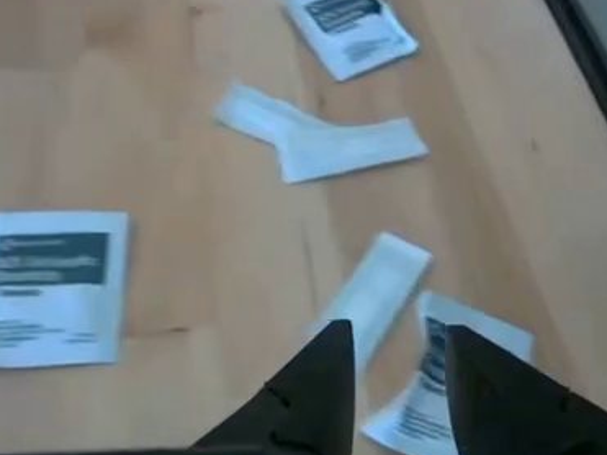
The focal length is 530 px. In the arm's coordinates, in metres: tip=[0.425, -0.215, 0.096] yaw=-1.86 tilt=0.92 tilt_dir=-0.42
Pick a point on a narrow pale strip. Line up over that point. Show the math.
Narrow pale strip: pixel (375, 288)
Spot straight below the gripper: (351, 431)
Error right in the image ≈ 0.008 m
Error up in the image ≈ 0.050 m
Image right, in the arm's axes = (cos(yaw), sin(yaw)) = (cos(-1.86), sin(-1.86)) = (-0.285, -0.958)
Image up, in the arm's axes = (-sin(yaw), cos(yaw)) = (0.958, -0.285)
Move = error right × image right + error up × image up = 0.008 × (-0.285, -0.958) + 0.050 × (0.958, -0.285) = (0.046, -0.022) m
Goal = tip + move = (0.425, -0.215) + (0.046, -0.022) = (0.471, -0.237) m
Distance to move = √(0.046² + (-0.022)²) = 0.051 m
Already lined up (within 0.02 m)? 0.051 ≥ 0.02, so no
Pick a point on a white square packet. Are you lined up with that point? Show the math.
White square packet: pixel (418, 418)
Spot straight below the gripper: (351, 431)
Error right in the image ≈ 0.022 m
Error up in the image ≈ 0.004 m
Image right, in the arm's axes = (cos(yaw), sin(yaw)) = (cos(-1.86), sin(-1.86)) = (-0.285, -0.958)
Image up, in the arm's axes = (-sin(yaw), cos(yaw)) = (0.958, -0.285)
Move = error right × image right + error up × image up = 0.022 × (-0.285, -0.958) + 0.004 × (0.958, -0.285) = (-0.002, -0.022) m
Goal = tip + move = (0.425, -0.215) + (-0.002, -0.022) = (0.423, -0.237) m
Distance to move = √((-0.002)² + (-0.022)²) = 0.022 m
Lined up (within 0.02 m)? 0.022 ≥ 0.02, so no
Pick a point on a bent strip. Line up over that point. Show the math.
Bent strip: pixel (318, 135)
Spot straight below the gripper: (351, 431)
Error right in the image ≈ -0.016 m
Error up in the image ≈ 0.118 m
Image right, in the arm's axes = (cos(yaw), sin(yaw)) = (cos(-1.86), sin(-1.86)) = (-0.285, -0.958)
Image up, in the arm's axes = (-sin(yaw), cos(yaw)) = (0.958, -0.285)
Move = error right × image right + error up × image up = -0.016 × (-0.285, -0.958) + 0.118 × (0.958, -0.285) = (0.118, -0.018) m
Goal = tip + move = (0.425, -0.215) + (0.118, -0.018) = (0.543, -0.233) m
Distance to move = √(0.118² + (-0.018)²) = 0.119 m
Already lined up (within 0.02 m)? 0.119 ≥ 0.02, so no
